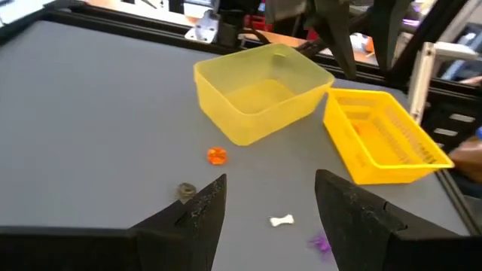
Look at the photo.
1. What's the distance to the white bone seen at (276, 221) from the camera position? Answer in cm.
26.3 cm
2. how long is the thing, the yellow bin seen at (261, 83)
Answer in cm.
20.3 cm
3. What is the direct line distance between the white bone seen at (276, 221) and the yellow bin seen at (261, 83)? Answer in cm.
25.9 cm
